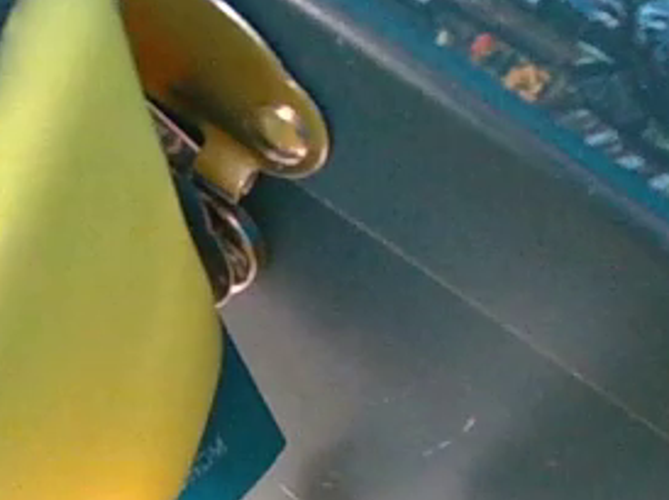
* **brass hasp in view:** Yes
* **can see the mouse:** No
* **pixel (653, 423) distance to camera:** 6.9 centimeters
